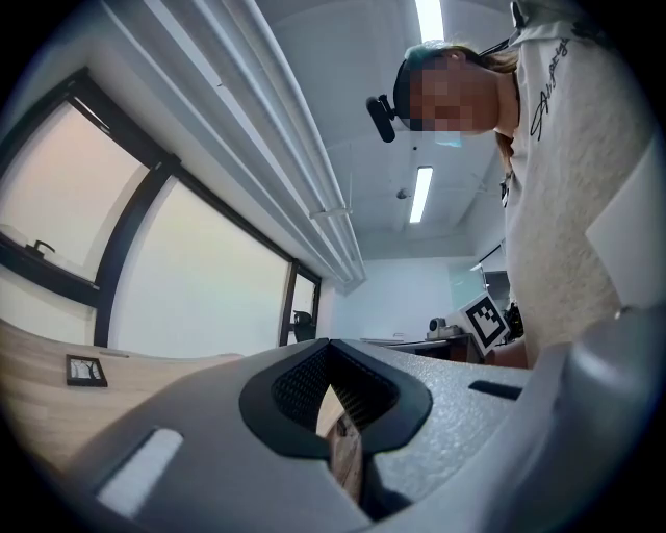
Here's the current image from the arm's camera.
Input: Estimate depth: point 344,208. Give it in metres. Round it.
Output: 1.38 m
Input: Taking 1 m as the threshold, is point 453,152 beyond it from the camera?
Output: Yes
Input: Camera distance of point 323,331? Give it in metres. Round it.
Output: 2.55 m
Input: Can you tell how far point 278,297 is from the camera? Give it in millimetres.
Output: 1798 mm
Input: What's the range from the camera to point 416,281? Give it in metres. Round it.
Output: 3.22 m
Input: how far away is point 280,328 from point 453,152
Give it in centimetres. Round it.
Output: 357 cm
